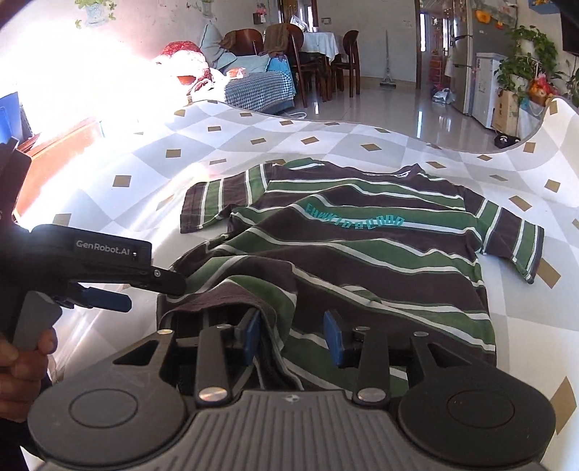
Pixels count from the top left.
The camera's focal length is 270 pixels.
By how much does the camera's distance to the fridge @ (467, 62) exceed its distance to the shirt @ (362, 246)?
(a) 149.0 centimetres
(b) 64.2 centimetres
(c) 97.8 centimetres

(a)

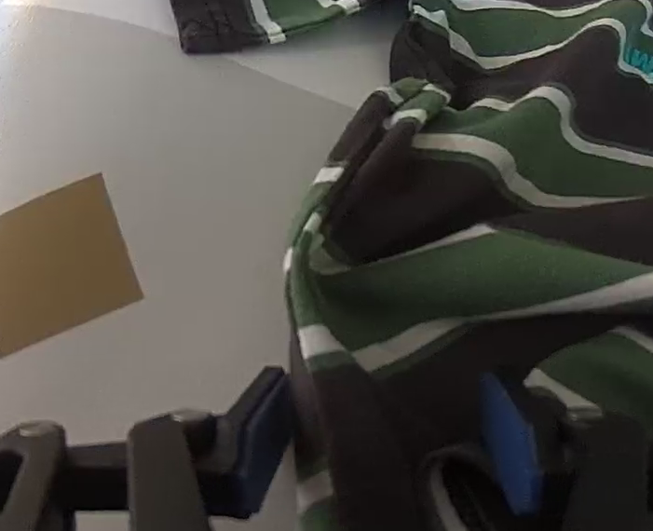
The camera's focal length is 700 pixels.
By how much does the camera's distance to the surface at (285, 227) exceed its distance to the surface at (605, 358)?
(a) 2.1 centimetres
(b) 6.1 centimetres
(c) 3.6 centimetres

(c)

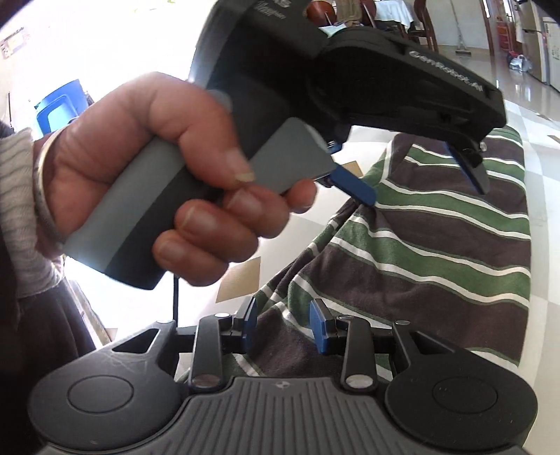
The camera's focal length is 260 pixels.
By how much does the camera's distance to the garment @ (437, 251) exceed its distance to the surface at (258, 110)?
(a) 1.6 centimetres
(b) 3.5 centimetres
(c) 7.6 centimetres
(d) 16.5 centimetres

(c)

